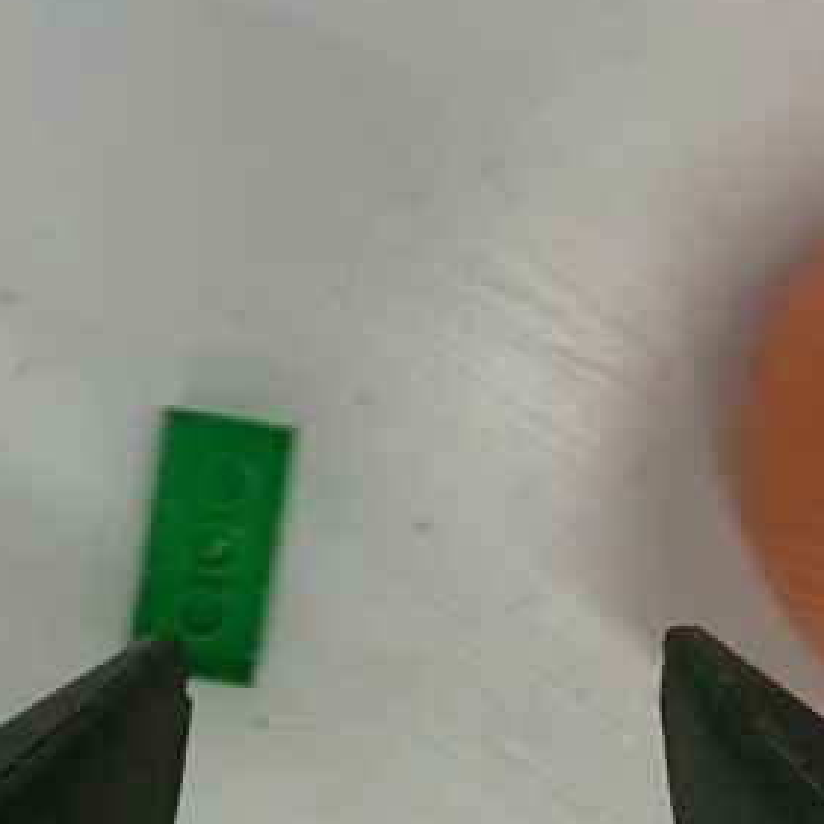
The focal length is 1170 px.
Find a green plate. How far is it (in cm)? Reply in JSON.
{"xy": [217, 541], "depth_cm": 28.0}
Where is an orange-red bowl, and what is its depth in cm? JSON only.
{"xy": [813, 441], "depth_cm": 23.2}
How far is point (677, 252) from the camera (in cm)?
30.0
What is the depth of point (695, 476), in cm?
30.2
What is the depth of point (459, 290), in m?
0.294
